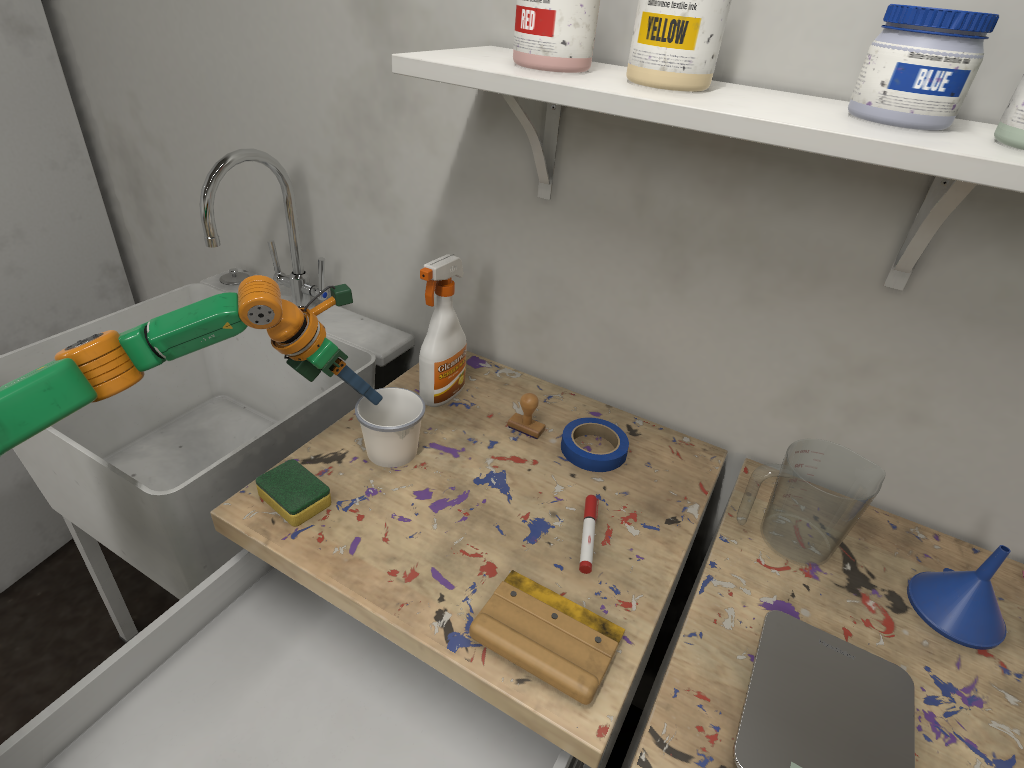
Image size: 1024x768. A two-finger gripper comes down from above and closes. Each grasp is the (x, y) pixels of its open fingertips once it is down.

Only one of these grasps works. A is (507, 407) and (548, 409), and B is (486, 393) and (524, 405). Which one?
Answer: A

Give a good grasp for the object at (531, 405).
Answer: [[511, 404], [543, 419]]

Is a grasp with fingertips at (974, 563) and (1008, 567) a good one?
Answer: Yes

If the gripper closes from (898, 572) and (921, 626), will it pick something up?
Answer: No

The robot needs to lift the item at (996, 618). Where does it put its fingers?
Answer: [[967, 539], [997, 593]]

